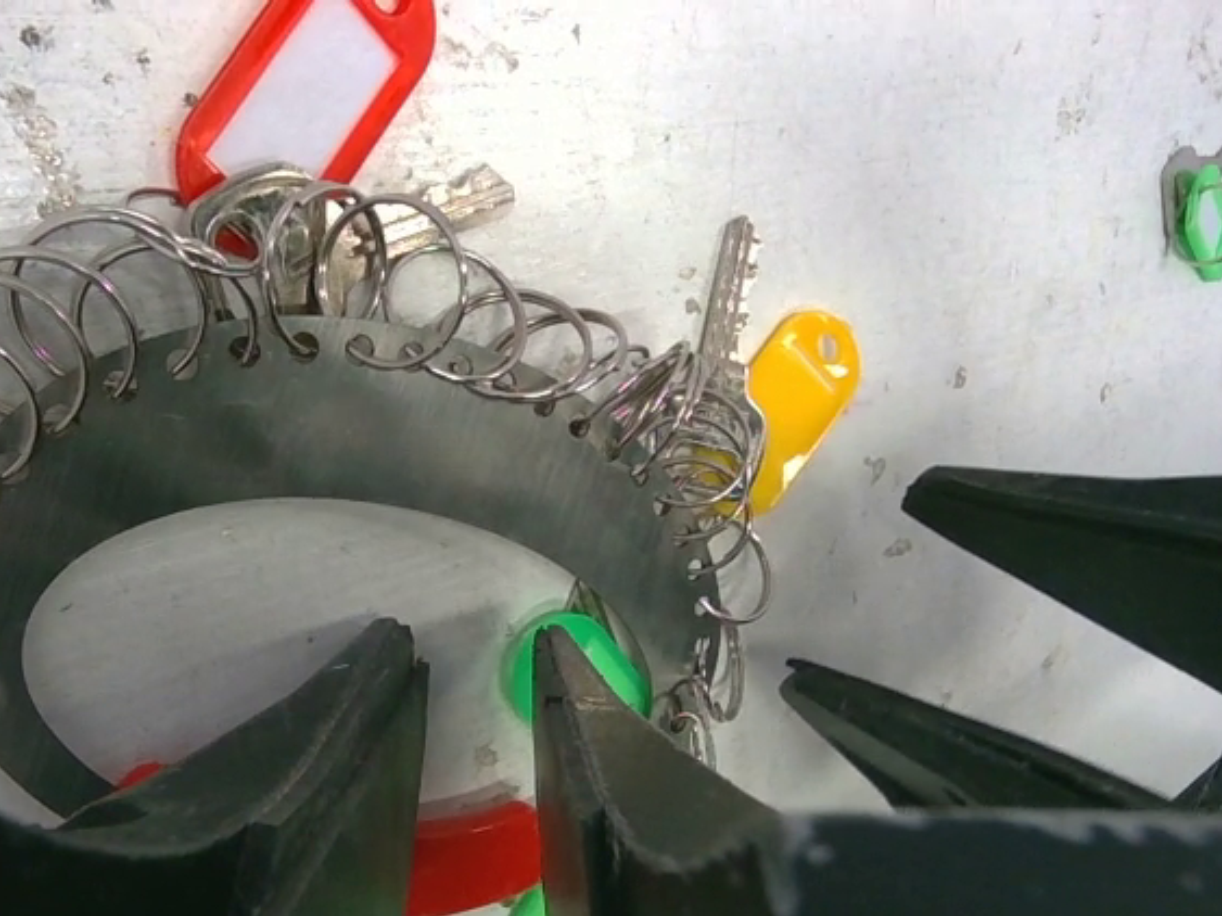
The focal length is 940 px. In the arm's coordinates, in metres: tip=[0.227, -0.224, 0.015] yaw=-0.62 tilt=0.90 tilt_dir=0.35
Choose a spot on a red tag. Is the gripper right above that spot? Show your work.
Red tag: at (311, 87)
Going straight down, the gripper lands at: (439, 625)
Offset right in the picture ≈ -0.021 m
Offset up in the picture ≈ 0.081 m
Picture right, in the arm's axes = (cos(yaw), sin(yaw)) = (cos(-0.62), sin(-0.62)) = (0.814, -0.581)
Picture up, in the arm's axes = (-sin(yaw), cos(yaw)) = (0.581, 0.814)
Move = offset right × picture right + offset up × picture up = -0.021 × (0.814, -0.581) + 0.081 × (0.581, 0.814) = (0.030, 0.078) m
Target = tip + move = (0.227, -0.224) + (0.030, 0.078) = (0.257, -0.146) m
Distance to move = √(0.030² + 0.078²) = 0.084 m
Lined up (within 0.02 m)? 0.084 ≥ 0.02, so no
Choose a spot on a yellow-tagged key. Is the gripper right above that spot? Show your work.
Yellow-tagged key: at (808, 367)
Going straight down, the gripper lands at: (439, 625)
Offset right in the picture ≈ 0.083 m
Offset up in the picture ≈ 0.042 m
Picture right, in the arm's axes = (cos(yaw), sin(yaw)) = (cos(-0.62), sin(-0.62)) = (0.814, -0.581)
Picture up, in the arm's axes = (-sin(yaw), cos(yaw)) = (0.581, 0.814)
Move = offset right × picture right + offset up × picture up = 0.083 × (0.814, -0.581) + 0.042 × (0.581, 0.814) = (0.092, -0.014) m
Target = tip + move = (0.227, -0.224) + (0.092, -0.014) = (0.319, -0.238) m
Distance to move = √(0.092² + (-0.014)²) = 0.093 m
Lined up (within 0.02 m)? 0.093 ≥ 0.02, so no
